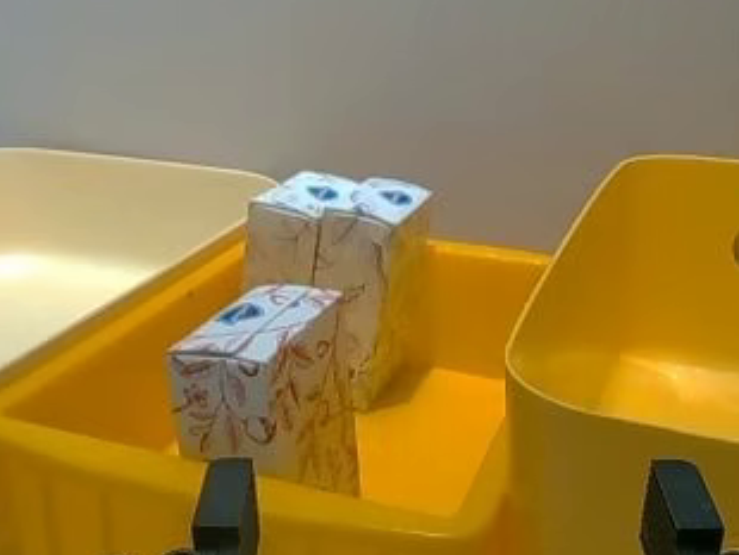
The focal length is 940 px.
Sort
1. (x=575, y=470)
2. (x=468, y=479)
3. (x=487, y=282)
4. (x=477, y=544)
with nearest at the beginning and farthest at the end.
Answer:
(x=575, y=470)
(x=477, y=544)
(x=468, y=479)
(x=487, y=282)

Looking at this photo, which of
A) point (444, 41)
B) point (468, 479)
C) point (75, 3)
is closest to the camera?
point (468, 479)

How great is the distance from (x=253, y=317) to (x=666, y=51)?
275 millimetres

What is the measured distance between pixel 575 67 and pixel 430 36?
81 mm

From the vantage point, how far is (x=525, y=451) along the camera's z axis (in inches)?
9.48

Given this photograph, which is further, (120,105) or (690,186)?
(120,105)

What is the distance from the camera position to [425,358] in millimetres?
497

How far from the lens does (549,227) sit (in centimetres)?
51.7

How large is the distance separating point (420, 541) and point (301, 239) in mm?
202

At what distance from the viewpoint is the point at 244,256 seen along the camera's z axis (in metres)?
0.47

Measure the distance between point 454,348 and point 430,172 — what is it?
4.23 inches

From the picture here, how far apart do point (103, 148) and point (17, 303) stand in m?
0.12

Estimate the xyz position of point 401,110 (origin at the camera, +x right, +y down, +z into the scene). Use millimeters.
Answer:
(18, -93, 529)

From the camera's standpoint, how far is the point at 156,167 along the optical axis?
59.8 cm

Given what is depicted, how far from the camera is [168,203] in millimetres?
599

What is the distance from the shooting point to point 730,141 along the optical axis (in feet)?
1.53

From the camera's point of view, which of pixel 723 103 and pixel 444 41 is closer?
pixel 723 103

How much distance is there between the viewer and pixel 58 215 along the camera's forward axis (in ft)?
2.06

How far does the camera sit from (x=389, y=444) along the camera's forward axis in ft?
1.41

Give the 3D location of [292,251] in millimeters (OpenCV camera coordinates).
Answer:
(-35, -12, 433)

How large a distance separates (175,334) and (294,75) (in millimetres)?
200

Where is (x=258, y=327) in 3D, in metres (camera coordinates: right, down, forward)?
(-0.035, 0.016, 0.296)

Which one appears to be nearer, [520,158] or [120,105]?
[520,158]
